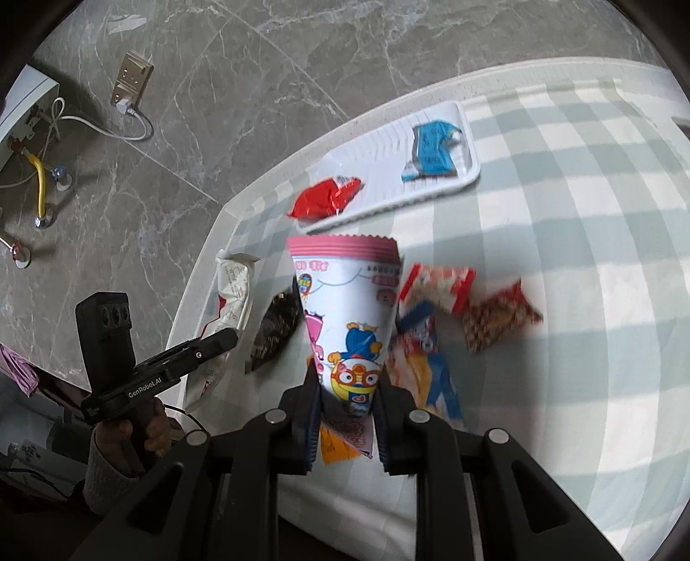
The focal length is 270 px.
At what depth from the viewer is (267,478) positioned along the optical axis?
4.9 cm

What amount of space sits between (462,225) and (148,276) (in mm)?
634

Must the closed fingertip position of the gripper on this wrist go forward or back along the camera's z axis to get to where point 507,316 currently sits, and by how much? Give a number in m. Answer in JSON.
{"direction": "forward", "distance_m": 0.030}

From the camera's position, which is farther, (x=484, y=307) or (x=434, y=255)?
(x=434, y=255)

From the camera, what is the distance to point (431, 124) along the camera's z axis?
25.2 cm

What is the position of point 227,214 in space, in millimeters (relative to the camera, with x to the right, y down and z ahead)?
(-330, -234, 662)

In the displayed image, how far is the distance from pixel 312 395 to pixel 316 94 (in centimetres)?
45.0

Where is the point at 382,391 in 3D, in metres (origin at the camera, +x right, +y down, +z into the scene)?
(0.013, 0.033, 0.089)

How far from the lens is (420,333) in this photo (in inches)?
7.71

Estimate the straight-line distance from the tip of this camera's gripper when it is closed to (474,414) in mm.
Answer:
113

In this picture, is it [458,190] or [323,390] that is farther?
[458,190]

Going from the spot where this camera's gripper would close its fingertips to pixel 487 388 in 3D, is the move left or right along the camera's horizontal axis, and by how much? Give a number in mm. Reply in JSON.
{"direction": "right", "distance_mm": 105}

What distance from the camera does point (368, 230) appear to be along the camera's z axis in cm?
32.1

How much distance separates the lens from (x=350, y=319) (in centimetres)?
7.6

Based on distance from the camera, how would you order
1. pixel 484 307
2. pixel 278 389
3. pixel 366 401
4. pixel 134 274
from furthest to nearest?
pixel 134 274 > pixel 278 389 > pixel 484 307 > pixel 366 401

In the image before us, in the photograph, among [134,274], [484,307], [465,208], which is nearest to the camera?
[484,307]

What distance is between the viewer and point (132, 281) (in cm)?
46.1

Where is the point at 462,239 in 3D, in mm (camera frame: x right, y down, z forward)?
(112, -57, 232)

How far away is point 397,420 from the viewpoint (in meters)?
0.074

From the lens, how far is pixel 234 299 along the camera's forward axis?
243 millimetres

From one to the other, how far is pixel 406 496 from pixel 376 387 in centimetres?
15.0

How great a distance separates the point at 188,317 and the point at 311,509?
511mm

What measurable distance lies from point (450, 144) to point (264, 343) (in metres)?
0.338

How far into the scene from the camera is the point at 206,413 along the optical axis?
15.30 inches

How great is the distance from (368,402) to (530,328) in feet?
0.494

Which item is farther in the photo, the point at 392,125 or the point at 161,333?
the point at 161,333

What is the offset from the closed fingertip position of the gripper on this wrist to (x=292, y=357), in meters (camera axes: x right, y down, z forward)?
(-0.066, 0.035, 0.182)
